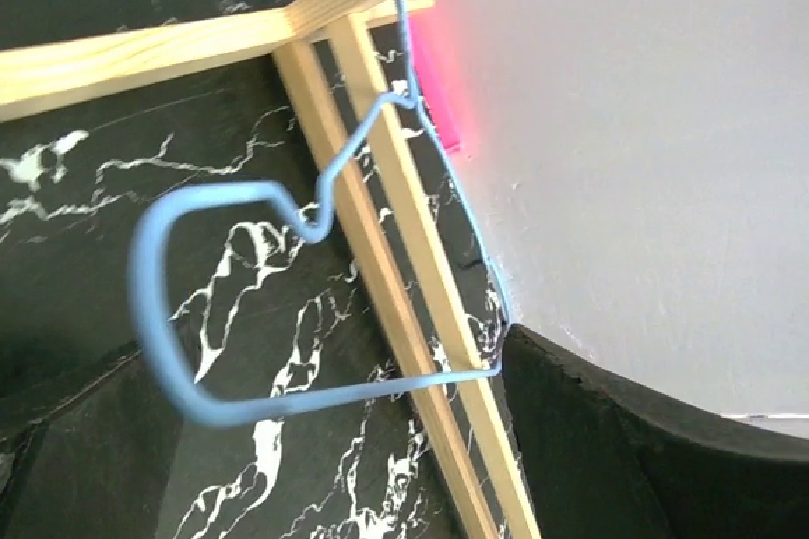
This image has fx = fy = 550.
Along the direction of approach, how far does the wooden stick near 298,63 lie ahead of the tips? 13.3cm
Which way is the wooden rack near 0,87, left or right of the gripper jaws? left
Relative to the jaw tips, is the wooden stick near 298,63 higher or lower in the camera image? higher
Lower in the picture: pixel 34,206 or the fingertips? the fingertips
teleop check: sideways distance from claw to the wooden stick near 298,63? left 2.2cm
